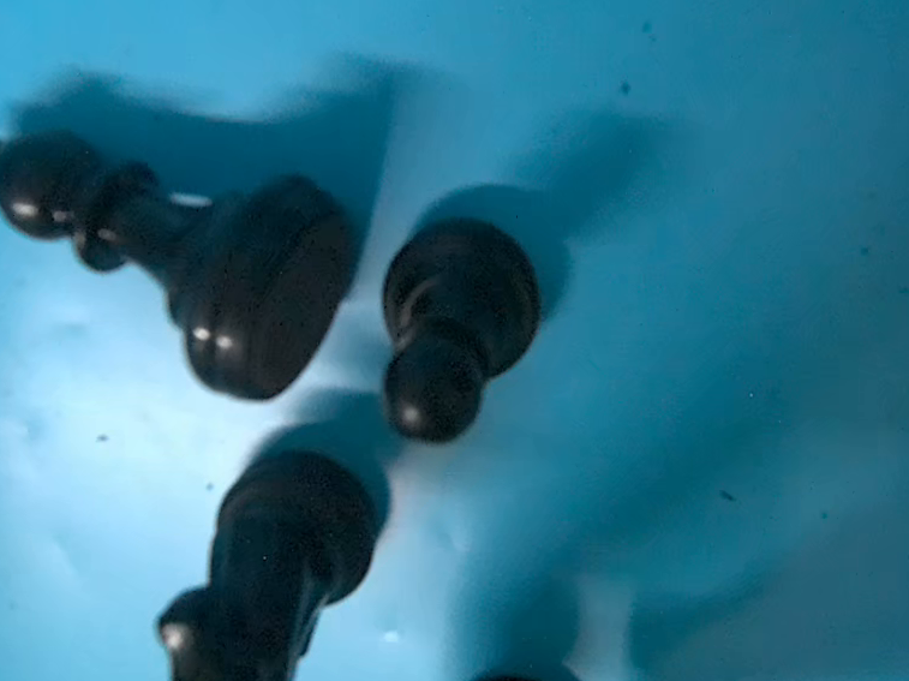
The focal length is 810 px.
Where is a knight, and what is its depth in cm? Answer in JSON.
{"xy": [263, 609], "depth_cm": 7.6}
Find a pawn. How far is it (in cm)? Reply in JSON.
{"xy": [459, 323], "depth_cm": 7.1}
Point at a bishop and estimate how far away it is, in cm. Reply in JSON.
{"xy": [165, 249], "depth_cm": 7.2}
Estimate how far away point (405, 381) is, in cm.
6.5
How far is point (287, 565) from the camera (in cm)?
8.0
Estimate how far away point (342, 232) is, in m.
0.08
